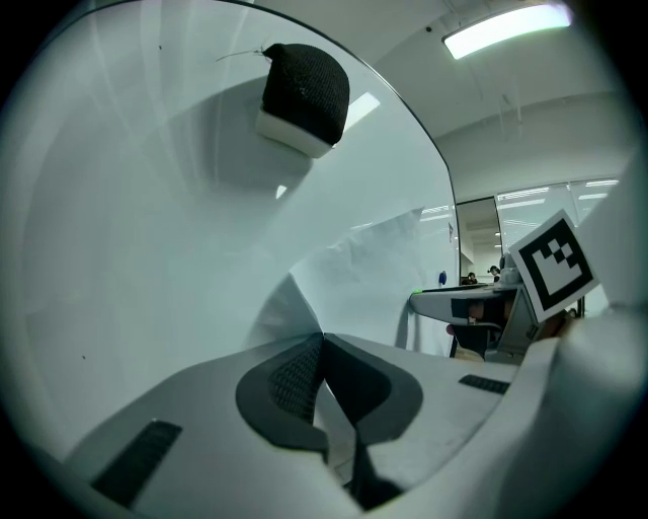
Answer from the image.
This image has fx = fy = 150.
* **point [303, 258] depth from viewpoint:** 10.2 centimeters
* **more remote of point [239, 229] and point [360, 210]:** Point [360, 210]
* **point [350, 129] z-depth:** 13.6 centimeters
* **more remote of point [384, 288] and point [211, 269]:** Point [384, 288]
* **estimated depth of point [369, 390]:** 6.0 centimeters
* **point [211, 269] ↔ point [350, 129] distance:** 18.5 centimeters
